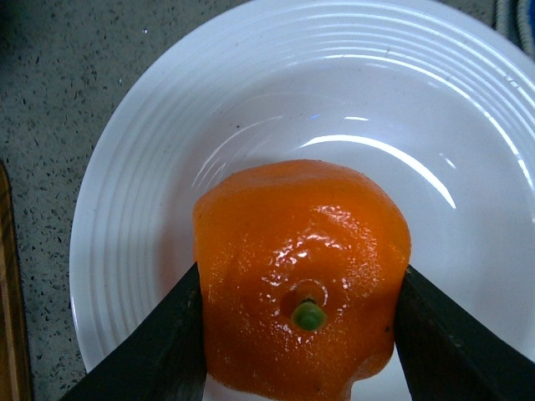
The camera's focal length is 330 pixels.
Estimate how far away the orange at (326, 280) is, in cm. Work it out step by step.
True size ~ 5.1 cm
Endpoints: (201, 280), (401, 280)
Size in the image = 401 - 201 = 200 px
Distance from the camera = focal length * true size / size in the image = 330 * 5.1 / 200 = 8.4 cm
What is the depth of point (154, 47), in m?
0.171
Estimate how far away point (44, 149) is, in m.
0.159
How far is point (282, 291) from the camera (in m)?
0.077
